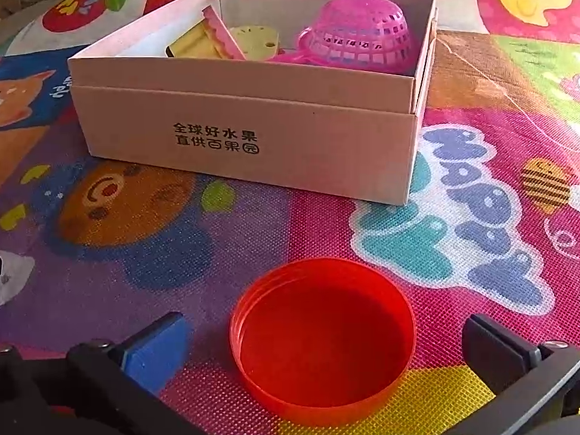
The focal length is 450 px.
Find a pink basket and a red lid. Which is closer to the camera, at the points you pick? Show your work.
Pink basket: at (355, 31), depth: about 25.5 cm
Red lid: at (319, 333), depth: about 14.5 cm
Comparison: 14.5 < 25.5
Closer: red lid
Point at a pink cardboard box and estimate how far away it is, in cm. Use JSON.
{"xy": [339, 131], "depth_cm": 20.2}
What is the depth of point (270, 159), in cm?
22.4
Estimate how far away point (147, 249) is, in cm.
20.2
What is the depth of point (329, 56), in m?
0.263
